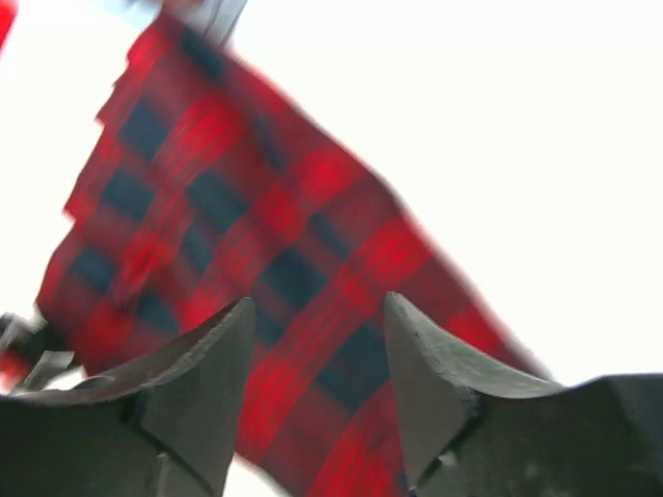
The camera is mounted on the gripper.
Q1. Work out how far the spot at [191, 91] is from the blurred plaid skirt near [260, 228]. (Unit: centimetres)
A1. Roughly 13.5cm.

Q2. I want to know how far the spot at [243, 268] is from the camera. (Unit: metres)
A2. Roughly 0.321m.

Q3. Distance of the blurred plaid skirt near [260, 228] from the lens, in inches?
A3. Roughly 12.6in.

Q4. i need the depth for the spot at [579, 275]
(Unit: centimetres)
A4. Roughly 28.0cm.

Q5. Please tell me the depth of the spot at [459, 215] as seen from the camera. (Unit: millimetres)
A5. Roughly 305mm.

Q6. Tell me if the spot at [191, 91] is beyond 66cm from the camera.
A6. No.

